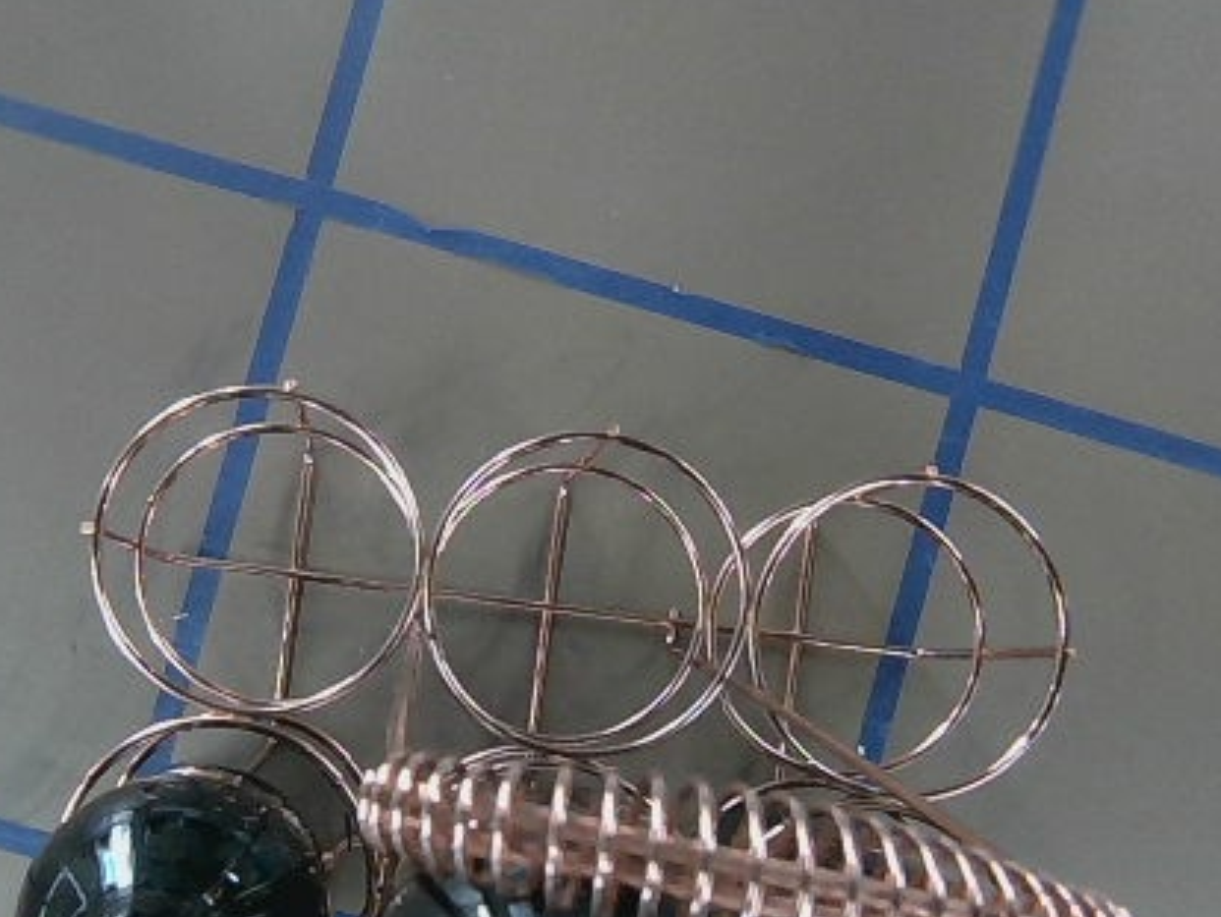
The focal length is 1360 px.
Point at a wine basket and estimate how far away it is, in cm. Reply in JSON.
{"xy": [774, 862], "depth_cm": 15.5}
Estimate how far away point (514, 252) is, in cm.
47.2
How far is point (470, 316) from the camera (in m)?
0.472
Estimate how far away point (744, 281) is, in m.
0.475
